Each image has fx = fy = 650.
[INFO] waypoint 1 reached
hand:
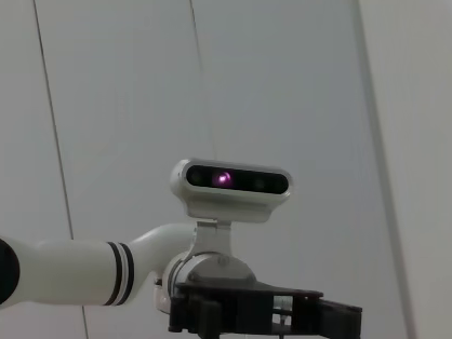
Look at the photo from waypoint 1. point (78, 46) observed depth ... 1.59 meters
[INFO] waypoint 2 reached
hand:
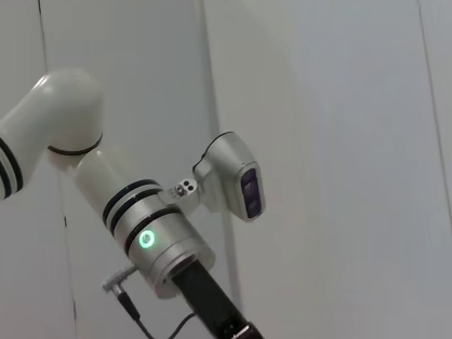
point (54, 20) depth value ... 1.55 meters
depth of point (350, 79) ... 0.95 meters
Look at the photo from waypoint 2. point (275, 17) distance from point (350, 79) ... 0.28 meters
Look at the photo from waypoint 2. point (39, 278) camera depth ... 1.48 meters
